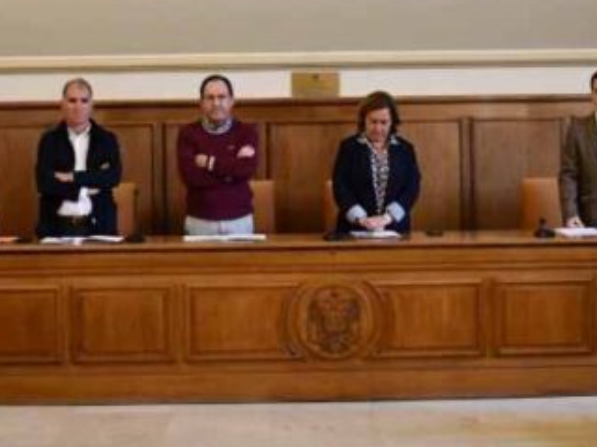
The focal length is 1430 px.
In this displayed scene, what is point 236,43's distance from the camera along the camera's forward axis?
9.81 m

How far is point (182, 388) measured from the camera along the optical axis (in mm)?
7838

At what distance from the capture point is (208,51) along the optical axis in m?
9.81

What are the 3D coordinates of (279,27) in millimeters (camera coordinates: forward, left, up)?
(9796, 128, 1354)

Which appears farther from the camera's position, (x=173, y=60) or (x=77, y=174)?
(x=173, y=60)

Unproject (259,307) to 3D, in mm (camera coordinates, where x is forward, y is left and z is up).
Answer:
(7779, 208, -452)

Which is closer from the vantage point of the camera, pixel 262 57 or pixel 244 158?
pixel 244 158

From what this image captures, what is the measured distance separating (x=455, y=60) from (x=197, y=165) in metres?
2.39

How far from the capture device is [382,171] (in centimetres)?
824

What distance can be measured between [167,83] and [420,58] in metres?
1.75

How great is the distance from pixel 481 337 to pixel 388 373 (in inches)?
21.4

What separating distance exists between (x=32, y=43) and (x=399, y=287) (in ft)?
11.6

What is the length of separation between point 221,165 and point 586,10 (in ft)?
10.1

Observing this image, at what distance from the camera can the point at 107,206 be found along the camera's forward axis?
331 inches

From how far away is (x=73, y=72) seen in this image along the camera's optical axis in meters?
9.87

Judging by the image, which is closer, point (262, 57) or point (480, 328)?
point (480, 328)

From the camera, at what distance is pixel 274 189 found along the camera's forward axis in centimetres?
963

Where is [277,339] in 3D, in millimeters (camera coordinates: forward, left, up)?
(7793, 107, -625)

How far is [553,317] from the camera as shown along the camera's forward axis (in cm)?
771

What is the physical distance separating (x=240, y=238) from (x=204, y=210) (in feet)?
1.94

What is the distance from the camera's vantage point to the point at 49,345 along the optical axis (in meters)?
7.85
